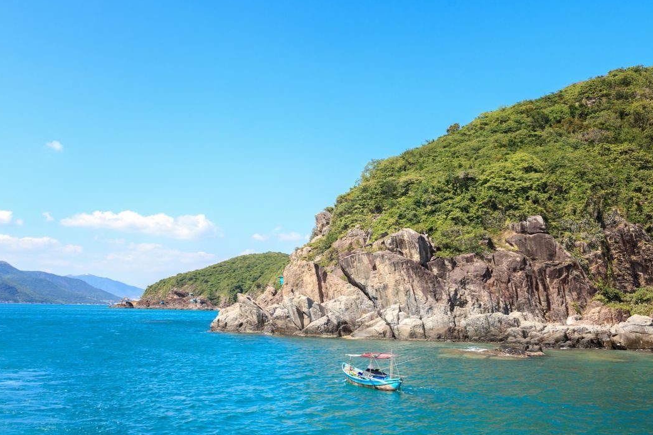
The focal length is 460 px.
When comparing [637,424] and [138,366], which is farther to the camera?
[138,366]

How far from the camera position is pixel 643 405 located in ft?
90.1

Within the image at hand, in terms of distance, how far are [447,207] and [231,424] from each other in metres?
52.4

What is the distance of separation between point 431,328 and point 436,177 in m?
29.4

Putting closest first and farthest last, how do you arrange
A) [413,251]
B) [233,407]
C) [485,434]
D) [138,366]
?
[485,434] → [233,407] → [138,366] → [413,251]

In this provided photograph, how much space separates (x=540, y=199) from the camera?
67.0 meters

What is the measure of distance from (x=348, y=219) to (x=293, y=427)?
5479 centimetres

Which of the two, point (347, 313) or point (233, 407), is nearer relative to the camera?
point (233, 407)

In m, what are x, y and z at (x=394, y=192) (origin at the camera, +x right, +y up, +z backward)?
(11.75, 4.34, -79.52)

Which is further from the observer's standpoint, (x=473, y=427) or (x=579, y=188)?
(x=579, y=188)

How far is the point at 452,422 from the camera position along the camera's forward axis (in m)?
24.1

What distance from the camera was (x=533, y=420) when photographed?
24369 millimetres

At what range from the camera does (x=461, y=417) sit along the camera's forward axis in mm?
25022

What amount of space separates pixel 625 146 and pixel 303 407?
233ft

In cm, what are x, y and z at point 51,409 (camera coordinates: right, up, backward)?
(-1594, -1115, -2624)

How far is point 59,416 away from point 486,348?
40.1 metres

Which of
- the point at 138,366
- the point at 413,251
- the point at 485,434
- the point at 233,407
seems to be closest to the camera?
the point at 485,434

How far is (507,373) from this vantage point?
120 feet

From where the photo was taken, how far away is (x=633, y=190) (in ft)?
220

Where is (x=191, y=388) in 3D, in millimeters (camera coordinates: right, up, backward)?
(-9618, -12215, -32406)

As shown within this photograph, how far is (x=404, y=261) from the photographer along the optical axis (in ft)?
195

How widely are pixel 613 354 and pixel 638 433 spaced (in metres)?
28.2

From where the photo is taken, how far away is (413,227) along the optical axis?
67482mm
